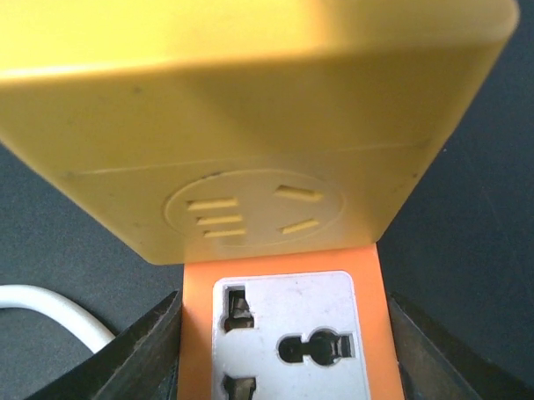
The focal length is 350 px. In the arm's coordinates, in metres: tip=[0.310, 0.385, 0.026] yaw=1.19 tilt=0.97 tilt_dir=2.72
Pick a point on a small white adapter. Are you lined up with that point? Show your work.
Small white adapter: pixel (288, 338)
Going straight down, the gripper lands at: (287, 309)
Gap right in the picture ≈ -0.001 m
Gap up in the picture ≈ -0.009 m
Picture right, in the arm's axes = (cos(yaw), sin(yaw)) = (cos(1.19), sin(1.19)) = (0.372, 0.928)
Picture up, in the arm's axes = (-sin(yaw), cos(yaw)) = (-0.928, 0.372)
Move = gap right × picture right + gap up × picture up = -0.001 × (0.372, 0.928) + (-0.009) × (-0.928, 0.372) = (0.008, -0.004) m
Target = tip + move = (0.310, 0.385) + (0.008, -0.004) = (0.318, 0.381) m
Length of the move = √(0.008² + (-0.004)²) = 0.009 m
Lined up (within 0.02 m)? 0.009 < 0.02, so yes
